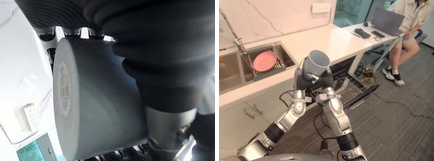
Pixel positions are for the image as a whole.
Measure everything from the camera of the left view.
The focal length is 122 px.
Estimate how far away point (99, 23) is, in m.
0.063
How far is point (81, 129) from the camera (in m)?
0.076
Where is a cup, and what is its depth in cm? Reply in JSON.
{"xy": [92, 101], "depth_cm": 7.7}
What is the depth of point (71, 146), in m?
0.085
